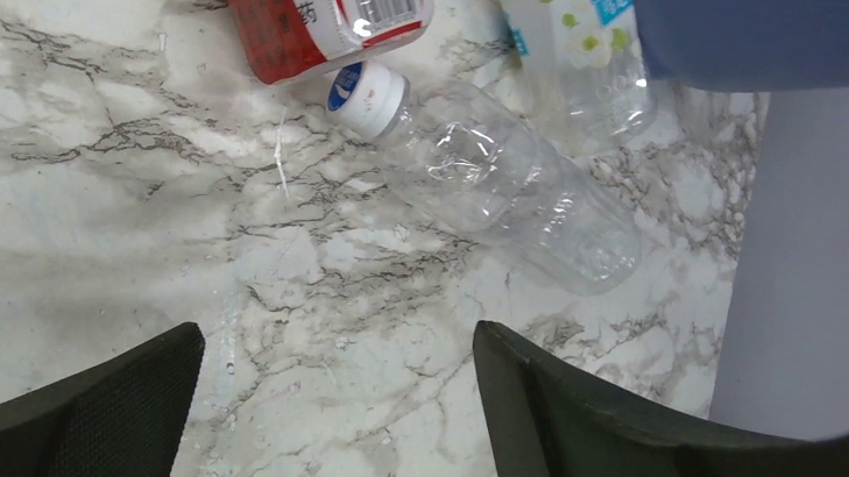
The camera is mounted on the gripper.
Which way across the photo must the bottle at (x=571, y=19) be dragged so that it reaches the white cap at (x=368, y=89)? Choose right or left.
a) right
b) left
b

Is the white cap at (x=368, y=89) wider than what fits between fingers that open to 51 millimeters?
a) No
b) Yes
a

